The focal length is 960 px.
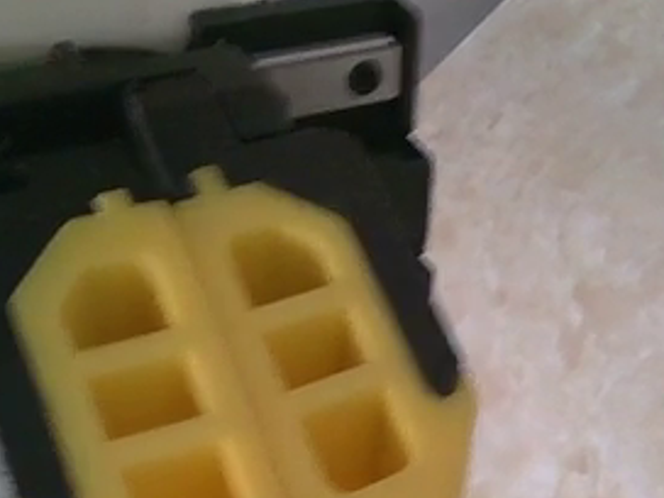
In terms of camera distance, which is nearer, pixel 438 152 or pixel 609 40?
pixel 609 40

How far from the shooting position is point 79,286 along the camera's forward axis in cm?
10.9

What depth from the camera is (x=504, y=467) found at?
42.3 cm

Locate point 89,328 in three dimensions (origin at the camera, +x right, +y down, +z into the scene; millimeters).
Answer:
(-27, 9, 111)

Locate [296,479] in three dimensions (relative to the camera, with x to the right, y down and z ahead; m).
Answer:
(-0.004, 0.024, 0.099)

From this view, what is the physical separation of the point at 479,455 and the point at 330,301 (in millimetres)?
345

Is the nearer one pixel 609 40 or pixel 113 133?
pixel 113 133

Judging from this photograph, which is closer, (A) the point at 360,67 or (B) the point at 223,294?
(B) the point at 223,294

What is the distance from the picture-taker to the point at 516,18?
65.7cm

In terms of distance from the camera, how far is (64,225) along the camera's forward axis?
0.374 feet

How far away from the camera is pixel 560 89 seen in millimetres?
572

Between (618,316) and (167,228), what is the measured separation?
13.81 inches

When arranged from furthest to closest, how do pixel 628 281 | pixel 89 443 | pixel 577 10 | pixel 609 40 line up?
pixel 577 10, pixel 609 40, pixel 628 281, pixel 89 443

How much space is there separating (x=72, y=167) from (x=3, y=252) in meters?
0.020

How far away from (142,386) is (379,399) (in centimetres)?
2.6

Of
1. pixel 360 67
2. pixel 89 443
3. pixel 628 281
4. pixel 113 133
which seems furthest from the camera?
pixel 628 281

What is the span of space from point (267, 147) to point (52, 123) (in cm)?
2.8

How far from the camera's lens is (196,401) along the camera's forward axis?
105mm

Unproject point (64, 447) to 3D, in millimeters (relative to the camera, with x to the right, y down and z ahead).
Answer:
(-27, 20, 98)

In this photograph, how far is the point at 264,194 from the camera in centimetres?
12.0

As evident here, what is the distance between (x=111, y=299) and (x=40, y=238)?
0.010 meters

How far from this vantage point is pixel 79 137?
13.1 centimetres

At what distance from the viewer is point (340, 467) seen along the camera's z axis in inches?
4.28
